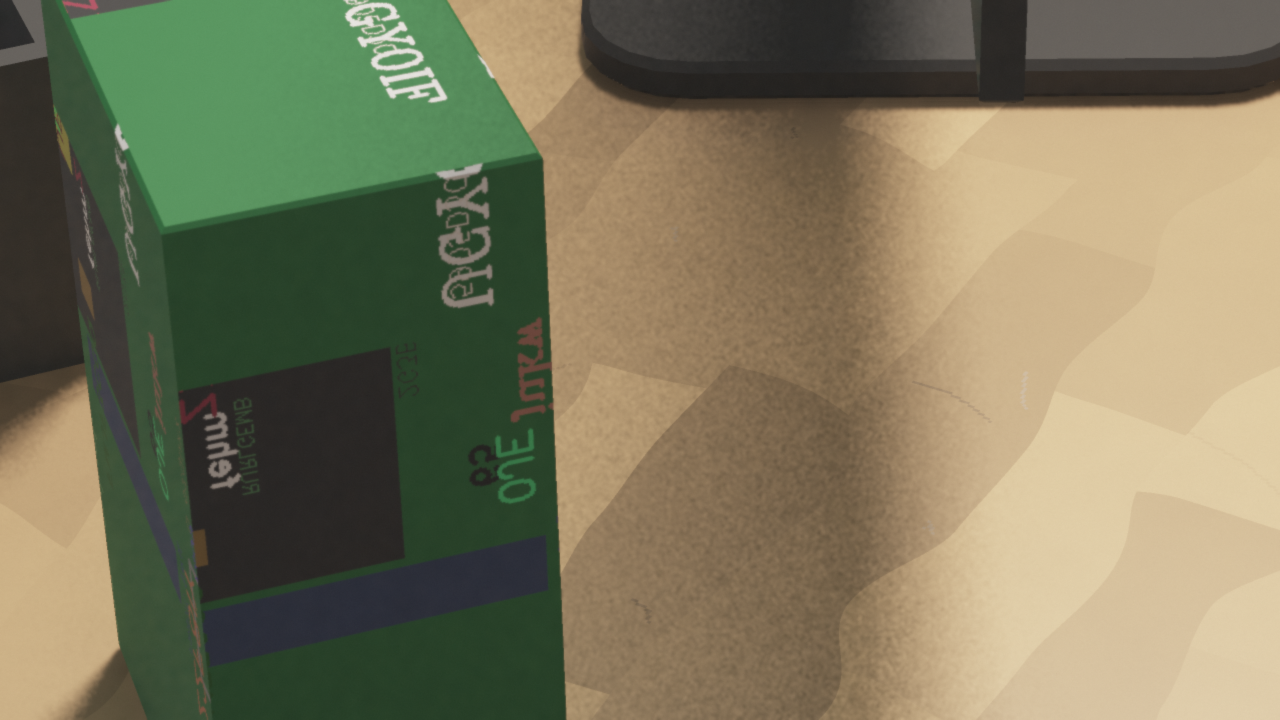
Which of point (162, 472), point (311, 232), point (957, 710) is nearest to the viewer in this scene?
point (311, 232)

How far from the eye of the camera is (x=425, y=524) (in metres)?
0.69

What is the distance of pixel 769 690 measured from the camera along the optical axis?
78.4 cm

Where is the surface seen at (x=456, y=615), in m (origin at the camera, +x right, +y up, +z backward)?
(-0.031, -0.043, -0.700)

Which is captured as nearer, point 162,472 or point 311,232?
point 311,232

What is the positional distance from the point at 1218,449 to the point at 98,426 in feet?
0.76

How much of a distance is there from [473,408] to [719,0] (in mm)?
314

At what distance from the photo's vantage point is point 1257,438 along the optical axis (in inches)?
33.29

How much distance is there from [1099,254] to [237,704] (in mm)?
277

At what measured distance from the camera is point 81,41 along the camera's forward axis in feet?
2.25

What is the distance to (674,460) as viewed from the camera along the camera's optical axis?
0.84 m

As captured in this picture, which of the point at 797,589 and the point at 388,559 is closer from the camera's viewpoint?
the point at 388,559

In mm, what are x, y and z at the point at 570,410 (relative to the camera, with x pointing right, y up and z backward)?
(-14, -10, -859)

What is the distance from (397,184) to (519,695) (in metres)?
0.11

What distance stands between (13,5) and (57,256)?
0.171ft

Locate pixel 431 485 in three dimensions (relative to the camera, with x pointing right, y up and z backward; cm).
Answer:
(-3.4, -2.1, -68.3)

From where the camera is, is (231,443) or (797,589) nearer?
(231,443)

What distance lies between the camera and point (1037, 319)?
0.88 metres

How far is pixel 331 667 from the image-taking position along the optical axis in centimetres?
69.8

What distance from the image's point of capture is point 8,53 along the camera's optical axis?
0.83 metres

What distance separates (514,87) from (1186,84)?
0.15m

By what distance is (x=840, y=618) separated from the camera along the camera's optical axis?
801 millimetres

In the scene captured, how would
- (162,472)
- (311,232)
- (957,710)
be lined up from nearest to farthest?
1. (311,232)
2. (162,472)
3. (957,710)
